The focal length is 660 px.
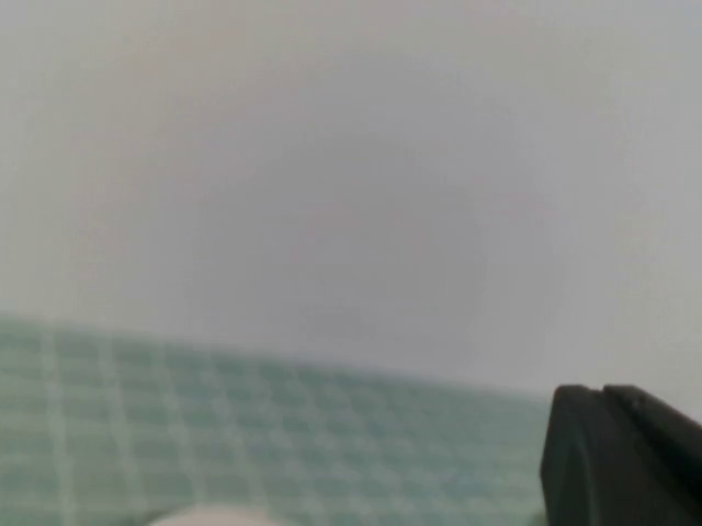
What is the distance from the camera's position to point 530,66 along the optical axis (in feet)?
1.86

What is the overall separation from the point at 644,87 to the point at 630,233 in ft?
0.49

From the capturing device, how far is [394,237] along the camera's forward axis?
604mm

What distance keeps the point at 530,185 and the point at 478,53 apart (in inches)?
5.46

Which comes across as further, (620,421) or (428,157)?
(428,157)

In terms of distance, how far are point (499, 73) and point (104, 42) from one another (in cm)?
31.2

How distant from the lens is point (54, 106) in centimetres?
47.2

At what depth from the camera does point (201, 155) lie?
1.698ft

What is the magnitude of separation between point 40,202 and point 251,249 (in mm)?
166

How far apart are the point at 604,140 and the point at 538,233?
0.10m

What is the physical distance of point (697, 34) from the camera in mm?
601

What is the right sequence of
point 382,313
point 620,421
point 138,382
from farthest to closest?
point 382,313 → point 138,382 → point 620,421

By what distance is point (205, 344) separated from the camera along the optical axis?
59.7 centimetres

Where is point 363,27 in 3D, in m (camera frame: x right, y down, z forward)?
(0.015, -0.187, 0.510)

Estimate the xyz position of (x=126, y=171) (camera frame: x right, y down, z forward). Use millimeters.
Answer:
(-165, -76, 507)

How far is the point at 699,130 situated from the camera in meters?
0.65

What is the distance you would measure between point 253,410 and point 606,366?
1.423 feet

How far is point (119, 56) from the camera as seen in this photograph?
1.535 ft

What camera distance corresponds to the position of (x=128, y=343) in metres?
0.56

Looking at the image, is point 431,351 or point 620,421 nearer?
point 620,421

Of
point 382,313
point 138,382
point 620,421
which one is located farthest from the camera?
point 382,313

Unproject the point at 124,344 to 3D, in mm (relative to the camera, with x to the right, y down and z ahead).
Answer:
(-182, 61, 555)

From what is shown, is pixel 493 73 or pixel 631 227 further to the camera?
pixel 631 227
